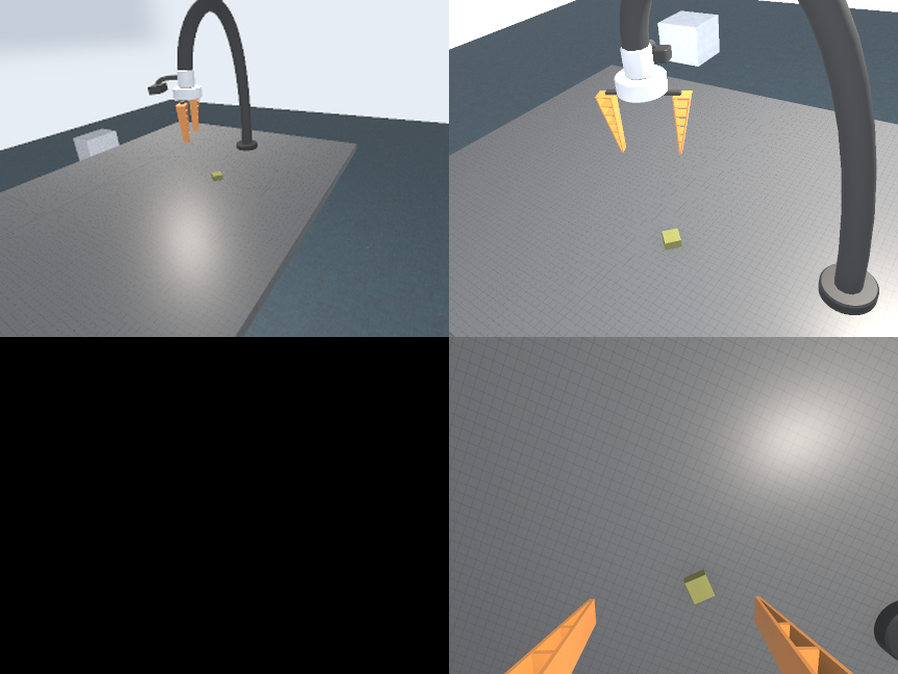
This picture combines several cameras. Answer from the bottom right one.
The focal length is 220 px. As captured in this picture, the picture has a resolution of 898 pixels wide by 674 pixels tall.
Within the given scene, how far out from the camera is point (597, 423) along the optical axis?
0.289 m

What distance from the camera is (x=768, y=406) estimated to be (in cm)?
28.7

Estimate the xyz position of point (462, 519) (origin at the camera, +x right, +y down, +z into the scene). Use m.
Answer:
(-0.294, 0.019, 0.303)

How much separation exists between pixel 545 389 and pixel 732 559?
339 mm

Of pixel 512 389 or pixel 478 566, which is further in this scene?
pixel 478 566

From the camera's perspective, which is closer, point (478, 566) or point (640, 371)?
point (640, 371)

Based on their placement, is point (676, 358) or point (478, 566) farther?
point (478, 566)

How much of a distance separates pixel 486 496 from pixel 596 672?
30.1cm

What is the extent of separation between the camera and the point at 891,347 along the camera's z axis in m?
0.279

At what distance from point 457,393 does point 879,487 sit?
57.8 centimetres

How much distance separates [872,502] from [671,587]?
12.04 inches

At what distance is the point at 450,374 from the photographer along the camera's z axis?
0.281 m

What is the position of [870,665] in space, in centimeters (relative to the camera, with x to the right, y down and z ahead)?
(29.9, 24.3, 33.2)

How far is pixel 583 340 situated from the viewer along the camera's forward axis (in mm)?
277

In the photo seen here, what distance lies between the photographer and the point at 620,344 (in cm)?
27.8

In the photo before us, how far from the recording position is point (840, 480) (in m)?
0.299

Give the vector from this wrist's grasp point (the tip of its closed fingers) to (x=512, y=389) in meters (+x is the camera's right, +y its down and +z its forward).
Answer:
(-0.210, -0.219, 0.140)

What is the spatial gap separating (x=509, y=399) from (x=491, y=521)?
0.543 feet

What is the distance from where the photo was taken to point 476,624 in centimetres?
32.2

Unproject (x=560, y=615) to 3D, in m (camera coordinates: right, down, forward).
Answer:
(-0.166, 0.161, 0.321)

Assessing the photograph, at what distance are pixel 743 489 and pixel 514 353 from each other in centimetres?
34.5

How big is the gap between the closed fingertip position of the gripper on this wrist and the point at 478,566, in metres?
0.327

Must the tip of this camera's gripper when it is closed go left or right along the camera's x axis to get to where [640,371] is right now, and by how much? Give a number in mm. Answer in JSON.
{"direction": "left", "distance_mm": 44}

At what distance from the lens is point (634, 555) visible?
1.019 feet
